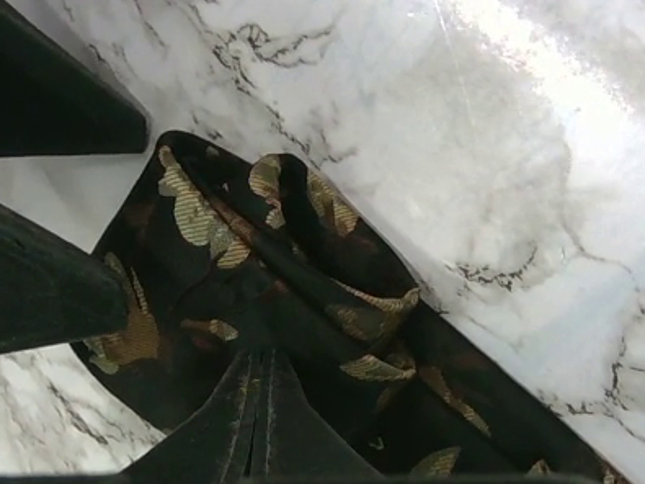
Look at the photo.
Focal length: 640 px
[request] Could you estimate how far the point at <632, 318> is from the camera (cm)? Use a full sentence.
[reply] The z-distance from the camera to the point at <632, 318> is 14.7 centimeters.
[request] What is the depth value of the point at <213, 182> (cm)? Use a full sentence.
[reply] The point at <213, 182> has a depth from the camera of 15.3 centimeters.
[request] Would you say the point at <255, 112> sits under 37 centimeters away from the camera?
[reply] yes
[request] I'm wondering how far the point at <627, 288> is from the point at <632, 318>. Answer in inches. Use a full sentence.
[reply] A straight line from the point at <632, 318> to the point at <627, 288> would be 0.3 inches long.
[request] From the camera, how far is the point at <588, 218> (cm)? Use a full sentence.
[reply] The distance between the lens and the point at <588, 218> is 15.0 centimeters.
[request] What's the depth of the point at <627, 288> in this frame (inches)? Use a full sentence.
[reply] The distance from the camera to the point at <627, 288> is 5.8 inches.
